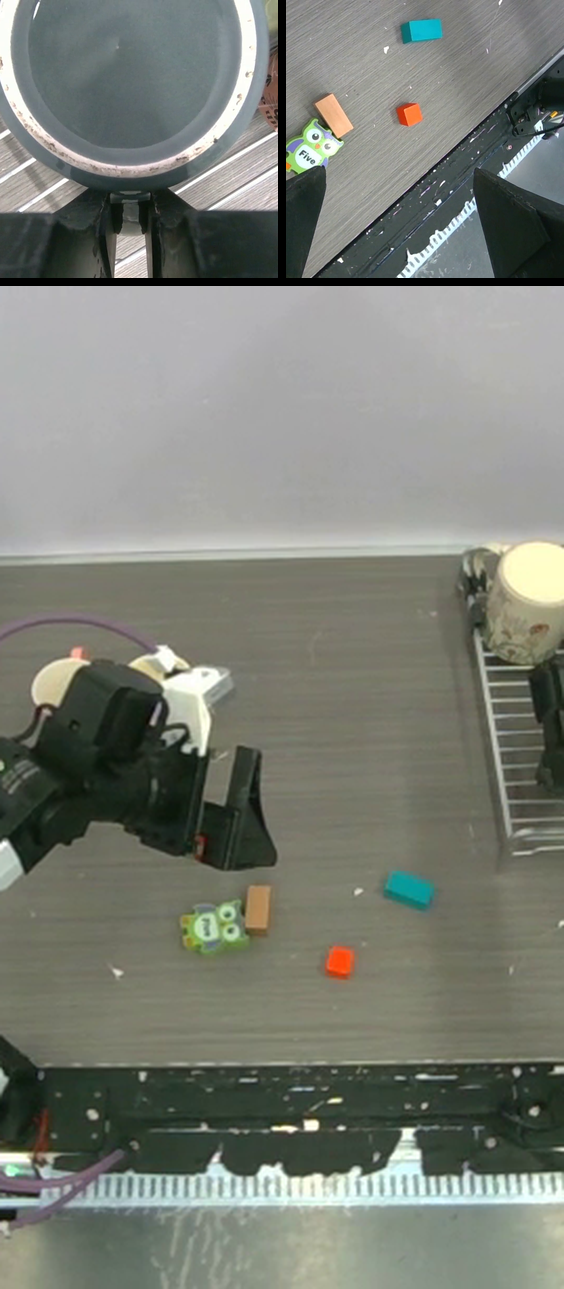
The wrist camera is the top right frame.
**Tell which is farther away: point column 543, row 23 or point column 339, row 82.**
Looks like point column 543, row 23.

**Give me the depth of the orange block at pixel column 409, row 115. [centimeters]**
34.5 centimetres or so.

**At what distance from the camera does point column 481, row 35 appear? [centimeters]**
I'd estimate 41.8 centimetres.

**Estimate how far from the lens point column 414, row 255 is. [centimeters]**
Close to 41.9 centimetres.

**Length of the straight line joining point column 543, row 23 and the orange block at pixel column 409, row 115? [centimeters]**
Somewhere around 33.9 centimetres.

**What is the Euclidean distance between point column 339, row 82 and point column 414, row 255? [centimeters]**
Close to 30.4 centimetres.

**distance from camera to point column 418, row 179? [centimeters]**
The depth is 40.1 centimetres.

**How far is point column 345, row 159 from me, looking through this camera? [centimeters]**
33.2 centimetres, roughly.

